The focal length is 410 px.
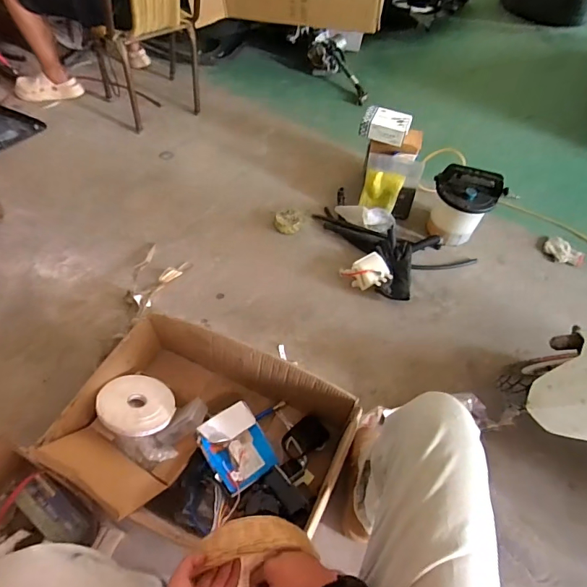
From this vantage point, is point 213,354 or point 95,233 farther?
point 95,233

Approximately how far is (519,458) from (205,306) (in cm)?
91.3

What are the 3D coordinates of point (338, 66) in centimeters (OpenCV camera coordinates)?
(21.6, -108.7, 198.2)

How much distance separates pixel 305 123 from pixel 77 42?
3.843 ft

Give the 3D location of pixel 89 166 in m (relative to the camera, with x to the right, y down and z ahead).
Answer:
(-0.773, -0.480, 1.568)

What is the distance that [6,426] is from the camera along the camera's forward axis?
1.02 metres

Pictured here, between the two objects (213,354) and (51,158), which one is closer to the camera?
(213,354)

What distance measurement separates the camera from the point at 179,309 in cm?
122.0

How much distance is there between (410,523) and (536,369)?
0.74 metres

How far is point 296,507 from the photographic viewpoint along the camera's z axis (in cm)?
81.3

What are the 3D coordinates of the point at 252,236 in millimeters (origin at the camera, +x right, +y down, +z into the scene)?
(-136, -189, 1382)

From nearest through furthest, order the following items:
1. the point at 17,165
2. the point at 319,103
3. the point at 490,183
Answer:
the point at 490,183
the point at 17,165
the point at 319,103

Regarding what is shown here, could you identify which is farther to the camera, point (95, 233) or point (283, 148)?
point (283, 148)

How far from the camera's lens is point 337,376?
1.10 meters

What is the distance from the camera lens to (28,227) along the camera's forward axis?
1362mm

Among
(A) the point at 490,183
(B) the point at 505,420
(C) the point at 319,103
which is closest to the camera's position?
(B) the point at 505,420

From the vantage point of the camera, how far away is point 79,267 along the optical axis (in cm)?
129.4

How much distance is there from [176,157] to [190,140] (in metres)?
0.12

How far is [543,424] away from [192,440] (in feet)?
2.38

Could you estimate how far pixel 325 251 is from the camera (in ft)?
4.40

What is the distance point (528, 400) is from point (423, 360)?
30.4 cm

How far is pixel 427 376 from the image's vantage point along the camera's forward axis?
3.614ft

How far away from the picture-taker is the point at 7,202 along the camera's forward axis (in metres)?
1.41
